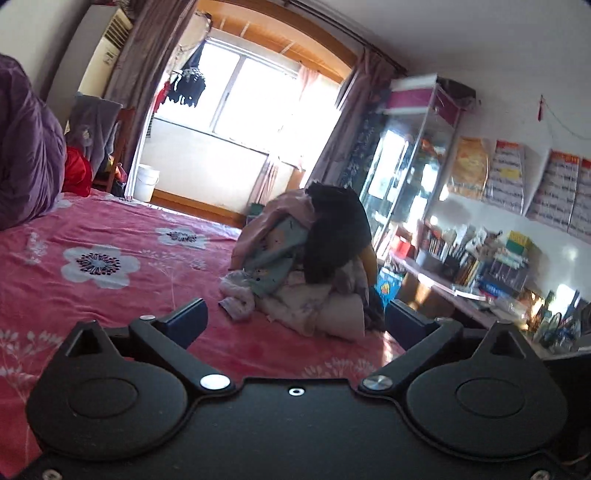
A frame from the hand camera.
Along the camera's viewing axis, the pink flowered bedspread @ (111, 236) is 0.69 m out.
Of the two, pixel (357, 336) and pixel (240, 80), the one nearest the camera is pixel (357, 336).
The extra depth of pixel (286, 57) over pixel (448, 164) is 1.25 m.
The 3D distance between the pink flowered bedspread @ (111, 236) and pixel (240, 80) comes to 3.18 m.
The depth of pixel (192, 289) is 0.64 m.
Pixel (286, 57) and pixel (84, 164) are 3.14 m apart.
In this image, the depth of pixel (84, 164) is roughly 0.88 m.
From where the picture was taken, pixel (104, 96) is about 1.54 m away.
